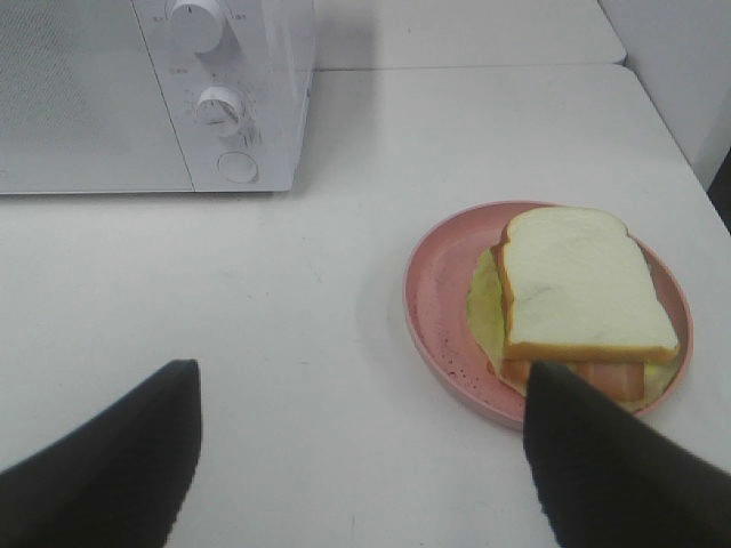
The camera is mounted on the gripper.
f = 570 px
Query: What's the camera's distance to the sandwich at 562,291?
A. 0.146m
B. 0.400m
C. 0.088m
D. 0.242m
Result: B
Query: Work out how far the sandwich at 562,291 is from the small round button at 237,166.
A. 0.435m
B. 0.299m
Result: B
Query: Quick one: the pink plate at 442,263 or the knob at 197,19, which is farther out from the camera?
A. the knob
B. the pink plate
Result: B
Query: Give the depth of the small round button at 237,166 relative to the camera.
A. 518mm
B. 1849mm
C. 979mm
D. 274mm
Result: A
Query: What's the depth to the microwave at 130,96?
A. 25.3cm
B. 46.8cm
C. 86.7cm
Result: B
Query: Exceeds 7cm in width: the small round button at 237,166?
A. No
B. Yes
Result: A
